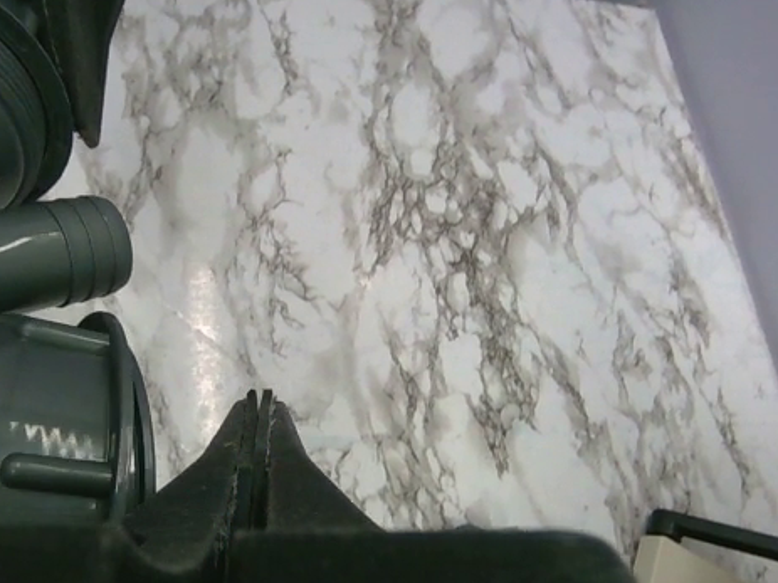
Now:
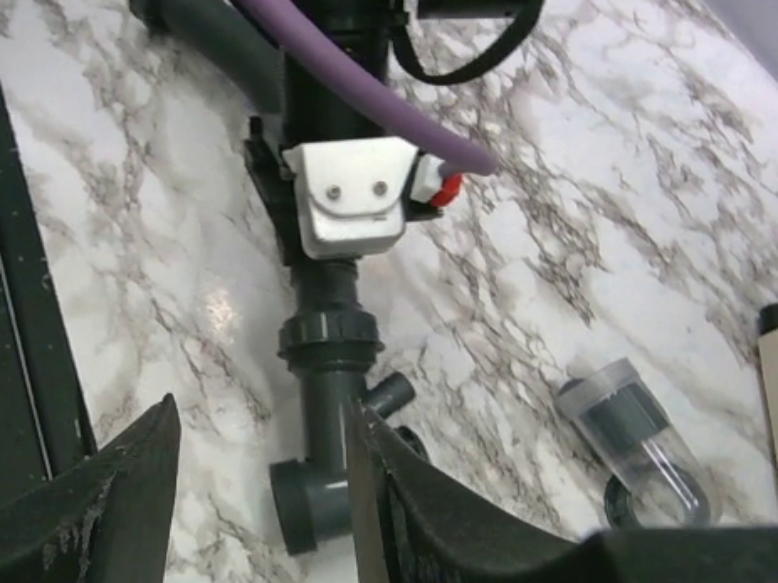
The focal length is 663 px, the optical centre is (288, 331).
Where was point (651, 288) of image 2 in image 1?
[568, 458]
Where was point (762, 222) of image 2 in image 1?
[687, 426]
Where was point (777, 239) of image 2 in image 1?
[694, 446]
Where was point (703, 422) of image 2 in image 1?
out of view
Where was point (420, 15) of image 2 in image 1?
moved
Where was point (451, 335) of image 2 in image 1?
[375, 447]
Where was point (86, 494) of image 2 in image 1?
on the gripper
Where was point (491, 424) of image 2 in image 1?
hidden
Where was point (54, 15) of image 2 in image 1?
hidden
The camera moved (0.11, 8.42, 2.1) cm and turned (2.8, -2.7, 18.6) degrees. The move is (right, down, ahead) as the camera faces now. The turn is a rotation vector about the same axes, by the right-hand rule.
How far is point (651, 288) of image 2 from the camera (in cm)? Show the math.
Same point in image 1: (568, 458)
Lens distortion: small
Without the rotation = (568, 458) rotated by (-2.8, 2.7, -18.6) degrees = (640, 390)
Shift in y = 390 − 288 = 102 px
Pixels from centre = 390 − 331 = 59 px
Depth = (focal length × move down − pixels from centre × move ahead) ÷ shift = (663 × 8.42 − 59 × 2.1) ÷ 102 = (5582.46 − 123.9) ÷ 102 = 5458.56 ÷ 102 = 53.5 cm
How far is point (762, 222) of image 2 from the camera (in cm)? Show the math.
Same point in image 1: (687, 426)
Lens distortion: small
Without the rotation = (687, 426) rotated by (-2.8, 2.7, -18.6) degrees = (747, 320)
Shift in y = 320 − 222 = 98 px
Pixels from centre = 320 − 331 = -11 px
Depth = (focal length × move down − pixels from centre × move ahead) ÷ shift = (663 × 8.42 − (-11) × 2.1) ÷ 98 = (5582.46 − (-23.1)) ÷ 98 = 5605.56 ÷ 98 = 57.2 cm
